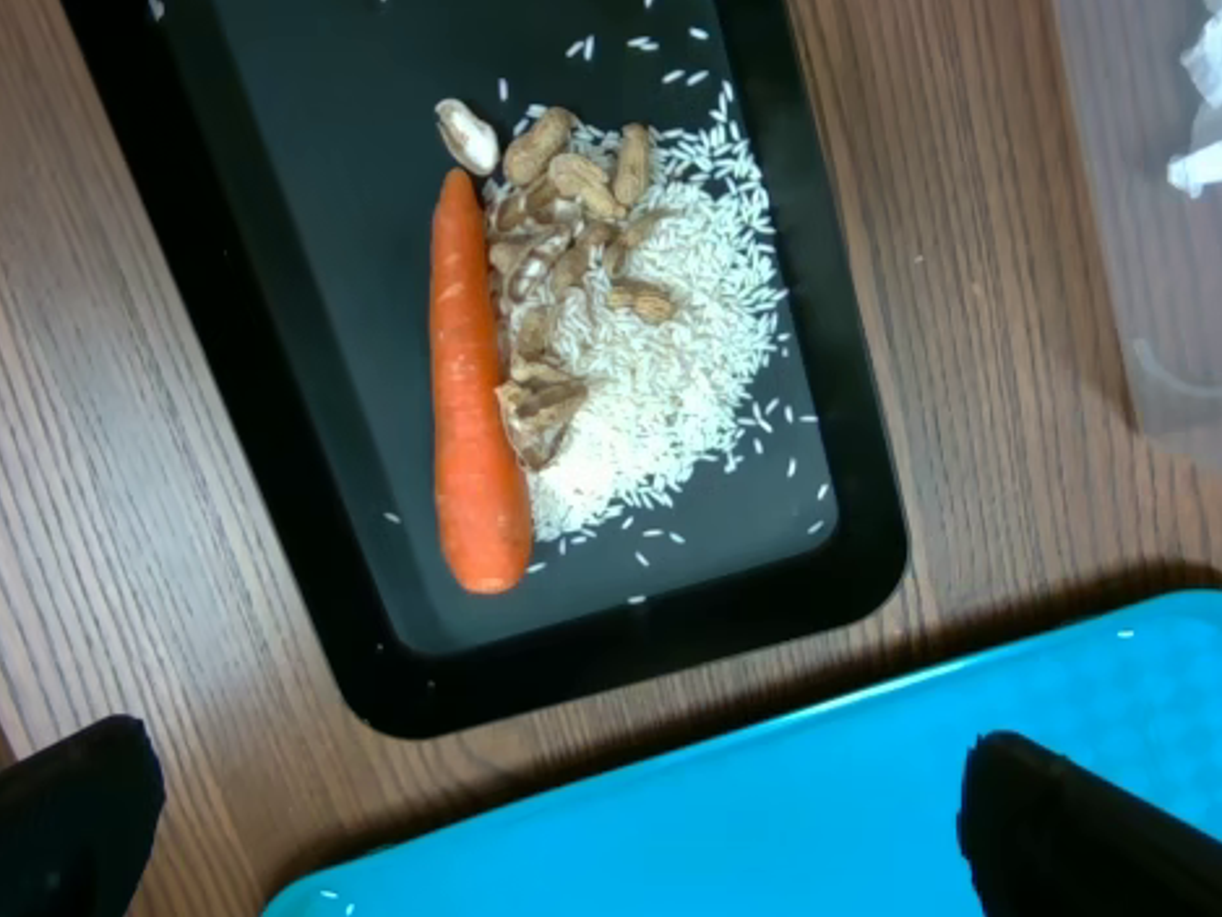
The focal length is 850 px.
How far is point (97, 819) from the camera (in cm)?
8.3
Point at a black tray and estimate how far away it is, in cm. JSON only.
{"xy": [267, 89], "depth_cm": 26.8}
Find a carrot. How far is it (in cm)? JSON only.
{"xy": [475, 467], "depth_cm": 26.7}
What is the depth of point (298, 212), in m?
0.277
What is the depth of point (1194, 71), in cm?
19.9
